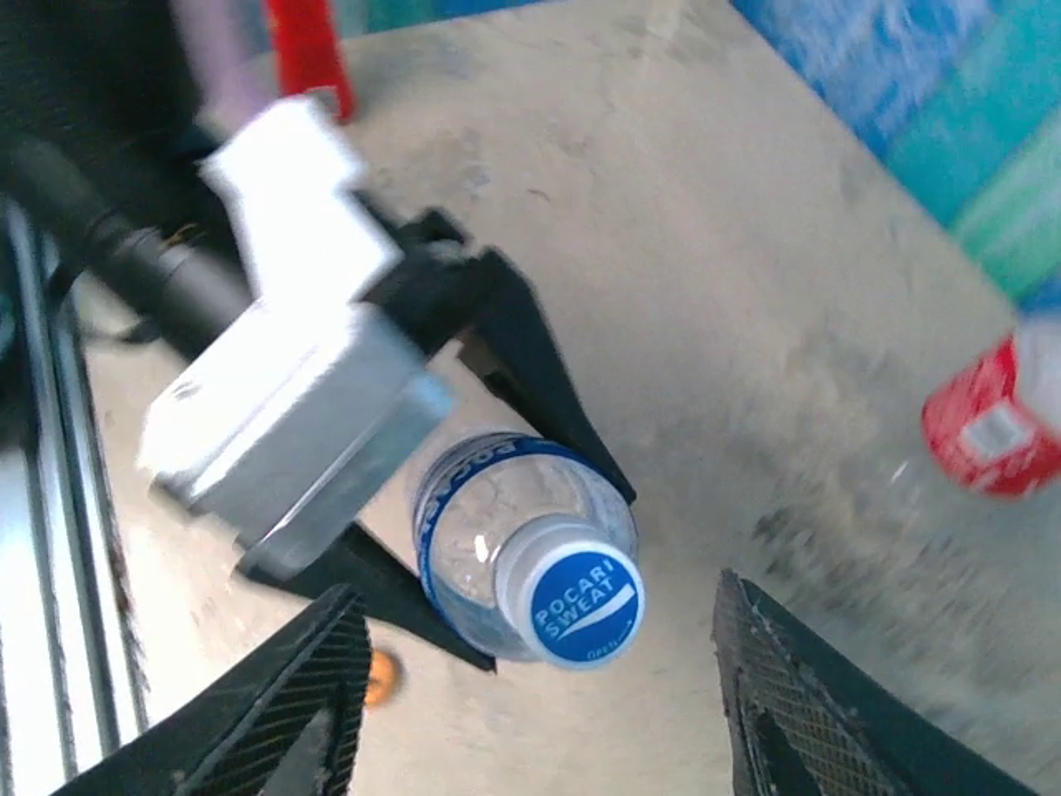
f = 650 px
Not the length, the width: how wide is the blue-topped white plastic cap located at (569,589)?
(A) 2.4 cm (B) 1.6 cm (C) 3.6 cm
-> (C) 3.6 cm
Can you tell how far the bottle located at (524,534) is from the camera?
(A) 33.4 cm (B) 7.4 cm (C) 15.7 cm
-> (C) 15.7 cm
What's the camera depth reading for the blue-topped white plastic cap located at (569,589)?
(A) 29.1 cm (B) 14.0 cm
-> (B) 14.0 cm
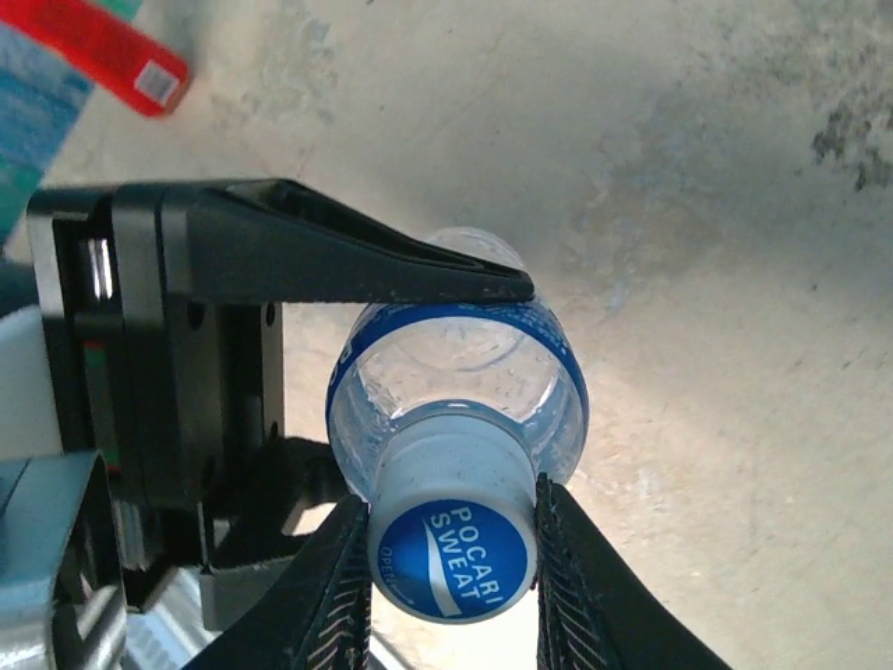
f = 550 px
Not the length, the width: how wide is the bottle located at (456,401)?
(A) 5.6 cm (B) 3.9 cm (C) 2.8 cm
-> (A) 5.6 cm
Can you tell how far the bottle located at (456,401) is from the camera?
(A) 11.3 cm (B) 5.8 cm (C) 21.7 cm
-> (A) 11.3 cm
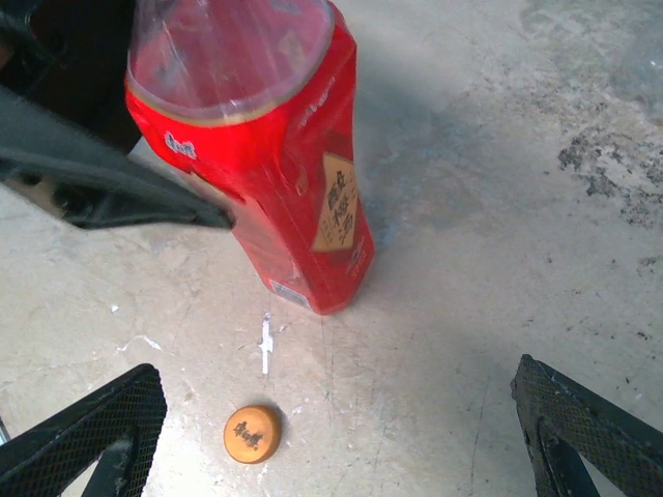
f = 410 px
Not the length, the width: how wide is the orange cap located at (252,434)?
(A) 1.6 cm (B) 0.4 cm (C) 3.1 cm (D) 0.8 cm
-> (C) 3.1 cm
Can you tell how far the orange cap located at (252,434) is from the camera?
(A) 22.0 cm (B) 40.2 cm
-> (A) 22.0 cm
